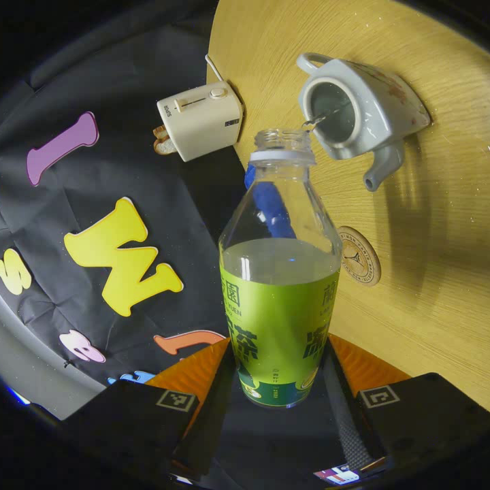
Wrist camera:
Operator: Any idea how wide the bottle is? Tell me briefly.
Robot: The width across the bottle works out to 5.1 cm.
Operator: Checking: how far is the bottle from my camera right now? Tell me briefly.
Robot: From where the picture was taken, the bottle is about 8.4 cm away.
